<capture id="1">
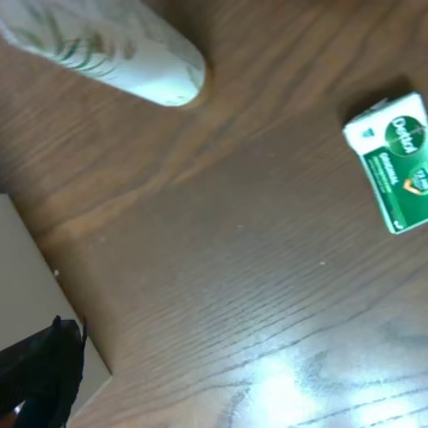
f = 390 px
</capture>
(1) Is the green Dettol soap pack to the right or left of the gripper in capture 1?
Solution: right
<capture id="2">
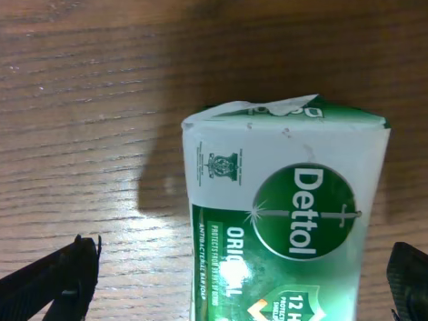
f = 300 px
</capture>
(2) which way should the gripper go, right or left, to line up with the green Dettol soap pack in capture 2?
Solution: right
